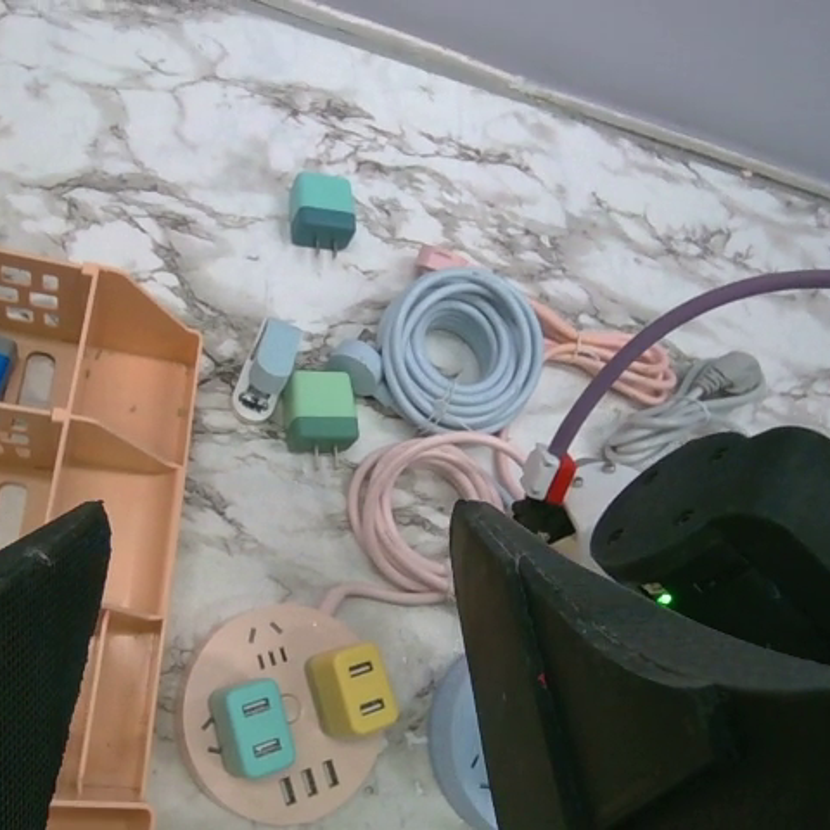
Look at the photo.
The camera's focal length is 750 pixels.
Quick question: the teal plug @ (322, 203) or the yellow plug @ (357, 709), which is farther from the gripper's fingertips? teal plug
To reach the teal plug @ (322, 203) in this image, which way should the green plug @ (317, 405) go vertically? up
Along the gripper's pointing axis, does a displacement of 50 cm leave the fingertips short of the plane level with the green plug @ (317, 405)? Nope.
